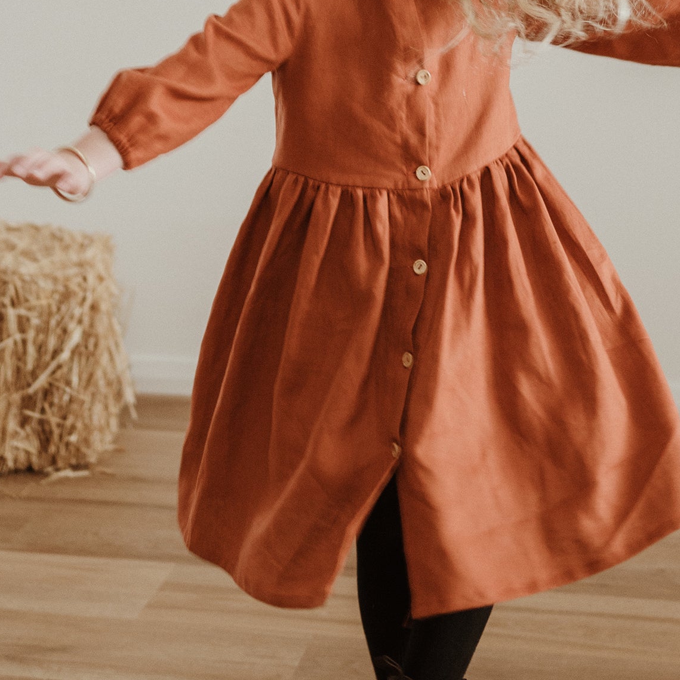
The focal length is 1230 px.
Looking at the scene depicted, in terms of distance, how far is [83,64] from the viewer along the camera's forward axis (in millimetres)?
2749

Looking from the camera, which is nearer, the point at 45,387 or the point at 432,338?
the point at 432,338

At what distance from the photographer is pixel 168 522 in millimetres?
2180

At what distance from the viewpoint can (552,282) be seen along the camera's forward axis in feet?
4.11

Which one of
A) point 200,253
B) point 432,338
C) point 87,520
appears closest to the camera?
point 432,338

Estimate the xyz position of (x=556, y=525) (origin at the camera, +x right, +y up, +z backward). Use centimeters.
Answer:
(22, -19, -124)

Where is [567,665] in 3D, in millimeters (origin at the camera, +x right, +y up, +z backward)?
(310, -444, -1688)

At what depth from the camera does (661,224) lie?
2553 mm

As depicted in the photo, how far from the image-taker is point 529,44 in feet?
4.18

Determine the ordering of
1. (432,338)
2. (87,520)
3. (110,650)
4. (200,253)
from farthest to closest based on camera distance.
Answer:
(200,253)
(87,520)
(110,650)
(432,338)

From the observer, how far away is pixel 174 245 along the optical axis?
9.25ft

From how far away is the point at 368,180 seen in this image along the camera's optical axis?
1.24 m

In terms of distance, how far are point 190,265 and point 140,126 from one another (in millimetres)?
1667

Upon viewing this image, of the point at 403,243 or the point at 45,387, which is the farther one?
the point at 45,387

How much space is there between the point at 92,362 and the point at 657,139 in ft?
4.01

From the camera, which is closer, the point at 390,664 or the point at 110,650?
the point at 390,664

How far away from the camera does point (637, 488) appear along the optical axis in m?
1.26

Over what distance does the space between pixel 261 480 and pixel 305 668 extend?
482 mm

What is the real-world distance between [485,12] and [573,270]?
28 centimetres

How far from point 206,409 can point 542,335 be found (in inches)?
15.5

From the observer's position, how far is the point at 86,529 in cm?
216

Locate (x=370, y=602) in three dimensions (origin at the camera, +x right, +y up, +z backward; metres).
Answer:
(0.03, -0.29, -1.39)

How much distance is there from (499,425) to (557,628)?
66 centimetres
